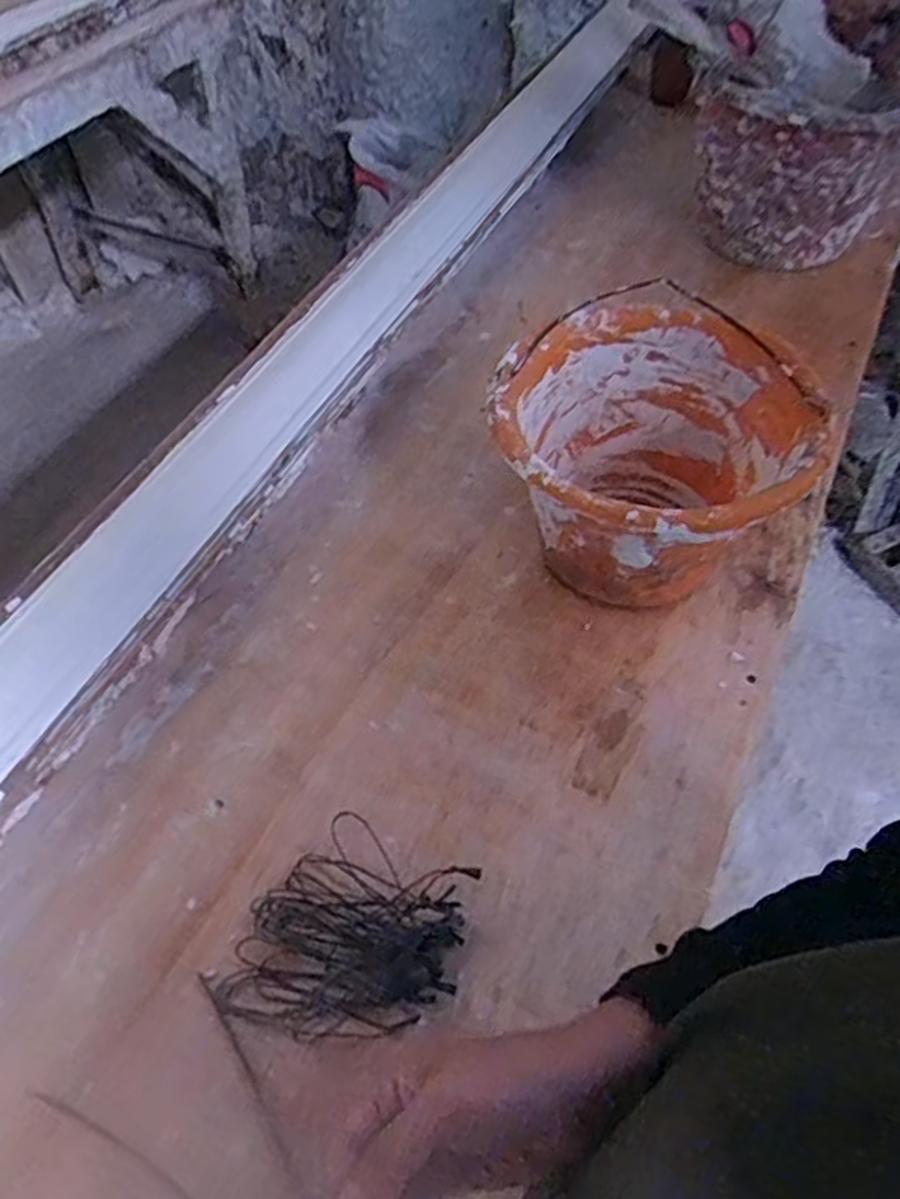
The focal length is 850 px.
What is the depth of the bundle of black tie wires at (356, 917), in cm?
55.3
